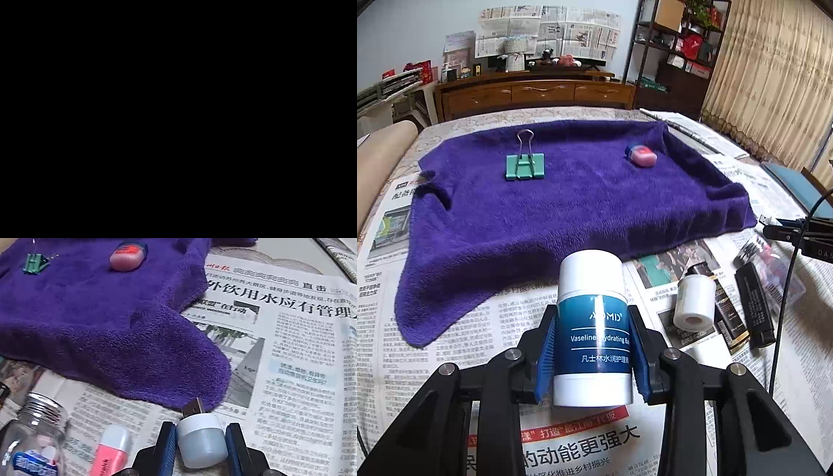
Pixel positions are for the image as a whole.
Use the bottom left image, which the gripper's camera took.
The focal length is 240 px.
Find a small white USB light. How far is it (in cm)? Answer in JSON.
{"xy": [201, 445], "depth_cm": 10.6}
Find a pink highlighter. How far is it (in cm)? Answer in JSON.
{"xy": [109, 454], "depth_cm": 11.1}
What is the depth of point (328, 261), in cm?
25.3
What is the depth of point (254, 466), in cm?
7.9
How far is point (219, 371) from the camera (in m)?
0.139
